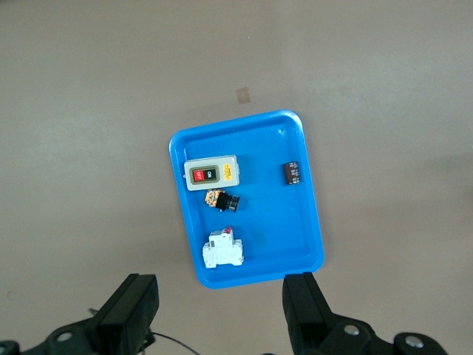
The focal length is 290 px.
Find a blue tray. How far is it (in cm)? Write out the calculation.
Position in the image: (275, 222)
Edges: (231, 119), (264, 280)
Size in the image = √((264 − 231)² + (280 − 119)²) = 164 px
Real size ≈ 33.0 cm
Depth = focal length × real size ÷ size in the image = 290 × 33.0 ÷ 164 = 58.4 cm
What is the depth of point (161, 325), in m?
0.642
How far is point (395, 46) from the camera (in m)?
0.545
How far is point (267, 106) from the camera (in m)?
0.571
